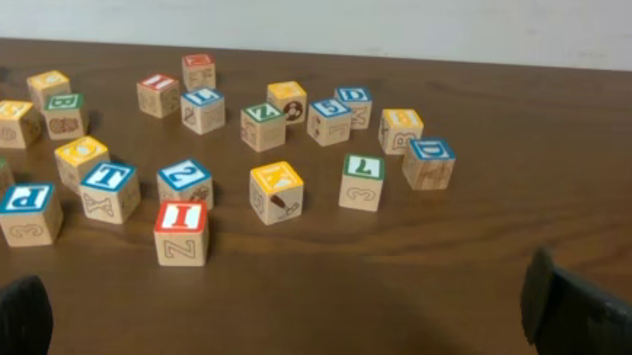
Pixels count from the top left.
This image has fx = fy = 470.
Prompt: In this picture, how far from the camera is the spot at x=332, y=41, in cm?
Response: Depth: 59.4 centimeters.

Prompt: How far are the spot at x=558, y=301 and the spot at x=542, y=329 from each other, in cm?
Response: approx 0.8 centimeters

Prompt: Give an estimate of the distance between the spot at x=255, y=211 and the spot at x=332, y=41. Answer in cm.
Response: About 32.2 centimeters, straight-line.

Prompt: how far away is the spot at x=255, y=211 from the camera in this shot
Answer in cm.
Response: Estimated at 34.9 centimeters.

